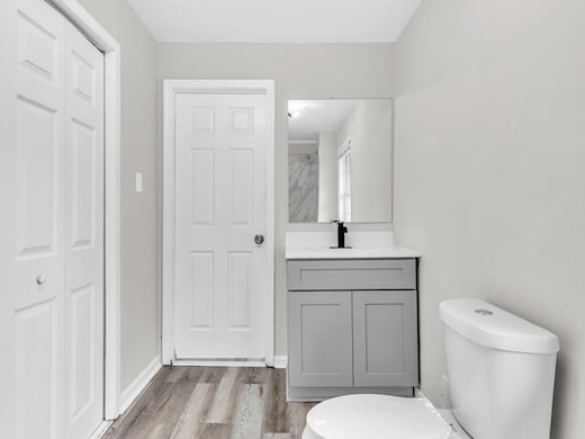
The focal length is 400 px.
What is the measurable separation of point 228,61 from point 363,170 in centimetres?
125

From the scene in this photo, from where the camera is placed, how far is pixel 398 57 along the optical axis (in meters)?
2.78

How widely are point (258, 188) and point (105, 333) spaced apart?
4.56 feet

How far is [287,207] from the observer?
2882 millimetres

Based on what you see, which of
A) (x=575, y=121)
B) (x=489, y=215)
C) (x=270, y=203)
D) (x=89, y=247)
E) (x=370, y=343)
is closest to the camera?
(x=575, y=121)

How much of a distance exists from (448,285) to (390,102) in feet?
4.95

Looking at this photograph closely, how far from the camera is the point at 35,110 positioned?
1.45 meters

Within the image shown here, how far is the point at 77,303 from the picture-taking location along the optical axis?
1763 mm

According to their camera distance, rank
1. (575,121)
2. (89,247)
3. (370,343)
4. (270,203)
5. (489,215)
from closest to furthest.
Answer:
(575,121)
(489,215)
(89,247)
(370,343)
(270,203)

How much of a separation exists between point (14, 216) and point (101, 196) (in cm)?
70

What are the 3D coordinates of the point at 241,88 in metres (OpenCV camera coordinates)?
(-0.37, -0.94, 2.85)

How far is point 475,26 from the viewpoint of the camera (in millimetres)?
1663

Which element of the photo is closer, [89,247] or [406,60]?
[89,247]

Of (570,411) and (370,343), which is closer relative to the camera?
(570,411)

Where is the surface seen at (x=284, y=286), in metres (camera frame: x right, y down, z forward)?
(-0.06, 0.49, 2.87)

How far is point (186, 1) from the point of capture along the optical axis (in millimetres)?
2308

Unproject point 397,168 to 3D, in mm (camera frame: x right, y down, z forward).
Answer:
(735, -358, 2804)

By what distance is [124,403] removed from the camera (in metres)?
2.15

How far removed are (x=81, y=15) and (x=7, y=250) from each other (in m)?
1.07

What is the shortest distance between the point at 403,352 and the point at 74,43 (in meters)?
2.31

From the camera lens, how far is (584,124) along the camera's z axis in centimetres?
108

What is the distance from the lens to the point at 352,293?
233 cm
